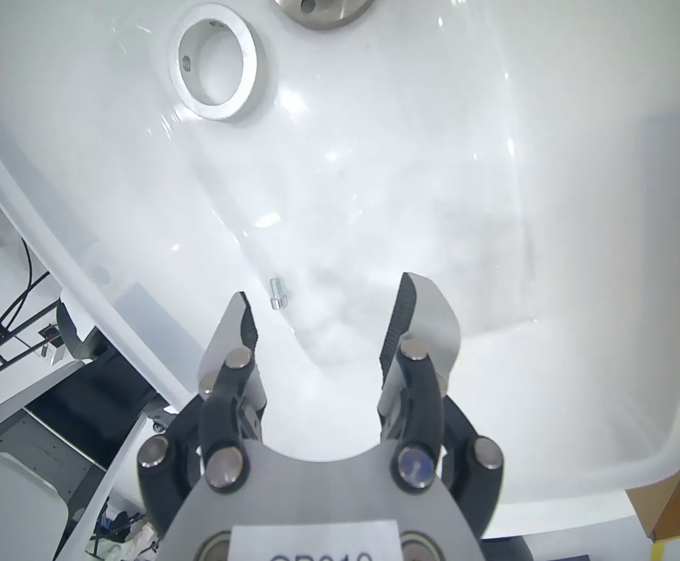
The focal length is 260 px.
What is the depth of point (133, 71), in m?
0.147
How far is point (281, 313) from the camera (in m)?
0.219
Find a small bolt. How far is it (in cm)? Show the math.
Position in the image: (279, 294)
Endpoints: (278, 277), (279, 309)
Apparent size = sqrt((279 - 278)^2 + (309 - 277)^2) = 32 px
Physical size: about 2.7 cm
Distance = focal length * physical size / apparent size = 260 * 2.7 / 32 = 21.9 cm
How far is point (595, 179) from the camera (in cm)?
13.1
